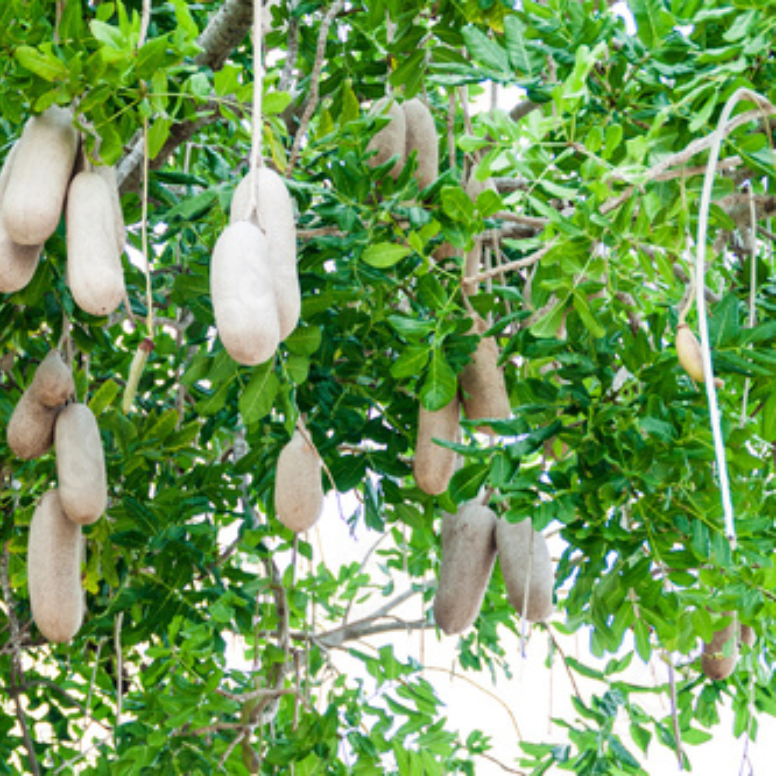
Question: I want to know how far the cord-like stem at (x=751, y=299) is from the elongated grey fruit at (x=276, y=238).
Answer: Close to 4.3 ft.

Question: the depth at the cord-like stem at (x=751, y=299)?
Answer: The depth is 15.3 ft.

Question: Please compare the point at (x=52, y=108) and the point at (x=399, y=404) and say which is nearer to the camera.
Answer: Going with the point at (x=52, y=108).

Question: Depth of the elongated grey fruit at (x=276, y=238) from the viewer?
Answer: 13.4 ft or so.

